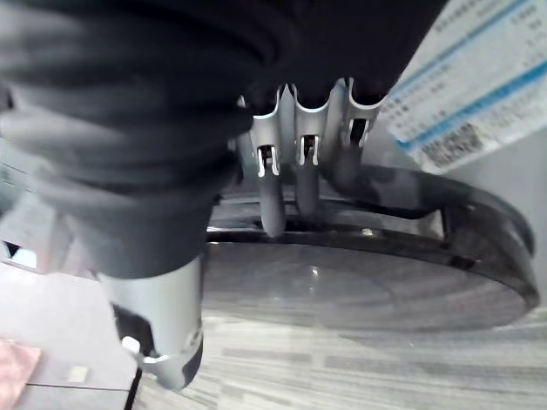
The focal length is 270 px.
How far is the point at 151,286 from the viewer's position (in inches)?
2.85

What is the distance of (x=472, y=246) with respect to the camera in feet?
0.63

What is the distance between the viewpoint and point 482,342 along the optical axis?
46.8 centimetres

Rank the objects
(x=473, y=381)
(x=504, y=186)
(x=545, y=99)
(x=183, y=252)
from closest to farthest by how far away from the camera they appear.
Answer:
(x=183, y=252), (x=545, y=99), (x=504, y=186), (x=473, y=381)

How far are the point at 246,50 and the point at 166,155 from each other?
0.083ft

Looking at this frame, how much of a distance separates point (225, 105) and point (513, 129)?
6.56 inches

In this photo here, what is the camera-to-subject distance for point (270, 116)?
13.5 cm

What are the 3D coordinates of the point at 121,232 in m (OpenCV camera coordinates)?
(-0.034, 0.006, 0.061)

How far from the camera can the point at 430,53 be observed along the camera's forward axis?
130 millimetres

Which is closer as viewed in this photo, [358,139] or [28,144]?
[28,144]

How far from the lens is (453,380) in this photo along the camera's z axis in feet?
1.56

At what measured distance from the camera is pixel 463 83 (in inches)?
5.46

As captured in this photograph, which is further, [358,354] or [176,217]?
[358,354]

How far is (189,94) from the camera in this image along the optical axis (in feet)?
0.17

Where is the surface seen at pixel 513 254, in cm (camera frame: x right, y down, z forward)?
(17.0, 3.6, 20.1)

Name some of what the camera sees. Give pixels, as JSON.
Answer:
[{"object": "printed label", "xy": [469, 93]}]

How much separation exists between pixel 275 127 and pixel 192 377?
11.9 cm

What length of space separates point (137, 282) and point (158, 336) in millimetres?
25
